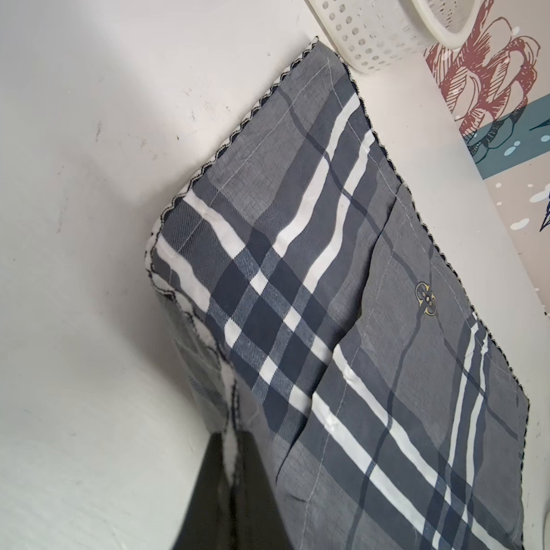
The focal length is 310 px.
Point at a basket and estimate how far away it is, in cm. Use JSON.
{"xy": [376, 31], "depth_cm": 28.5}
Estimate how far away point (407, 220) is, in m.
0.360
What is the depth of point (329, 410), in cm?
24.9
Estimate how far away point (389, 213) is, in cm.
34.3
